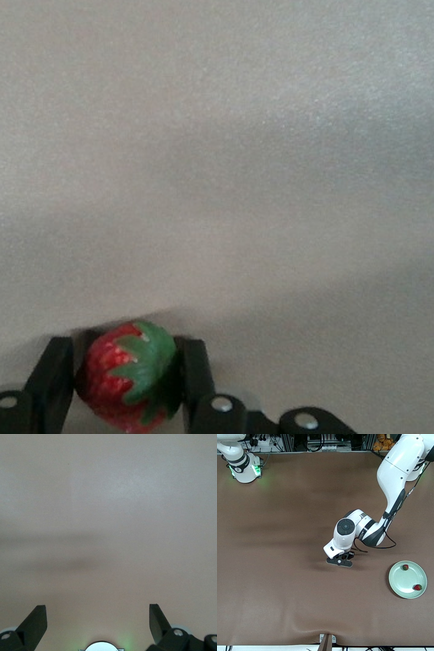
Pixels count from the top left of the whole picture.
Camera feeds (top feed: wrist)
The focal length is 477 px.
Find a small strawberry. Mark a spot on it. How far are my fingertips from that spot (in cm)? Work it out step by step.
Where the fingertips would meet: pixel (126, 383), depth ~ 16.4 cm
Small strawberry: pixel (130, 378), depth ~ 13.6 cm
Forward = object depth - fingertip depth = 13.6 - 16.4 = -2.8 cm
Right of the fingertips ~ 0.3 cm
Down from the fingertips ~ -1.2 cm
Straight-line distance = sqrt(forward**2 + right**2 + down**2) = sqrt((-2.8)**2 + 0.3**2 + (-1.2)**2) = 3.1 cm
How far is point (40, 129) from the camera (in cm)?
15.3
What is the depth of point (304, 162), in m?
0.154
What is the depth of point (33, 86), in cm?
15.2
